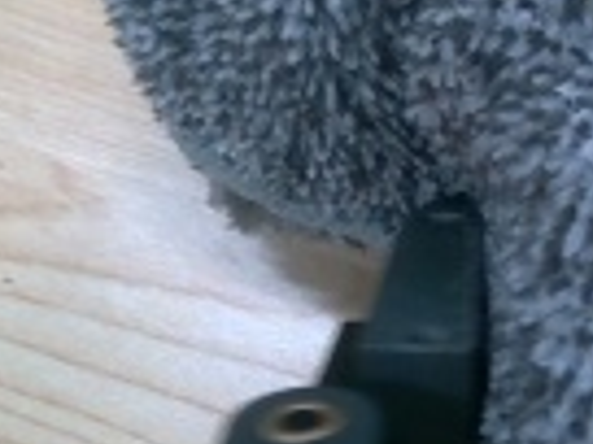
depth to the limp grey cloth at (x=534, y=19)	8.0 centimetres
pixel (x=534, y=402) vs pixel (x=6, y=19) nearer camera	Pixel (x=534, y=402)
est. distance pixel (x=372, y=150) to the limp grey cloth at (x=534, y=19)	2.2 centimetres
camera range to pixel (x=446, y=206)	9.3 centimetres
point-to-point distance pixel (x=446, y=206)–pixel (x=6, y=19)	10.4 centimetres
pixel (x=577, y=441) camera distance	6.4 centimetres
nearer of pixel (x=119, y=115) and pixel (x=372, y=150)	Pixel (x=372, y=150)
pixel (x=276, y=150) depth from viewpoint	9.9 centimetres
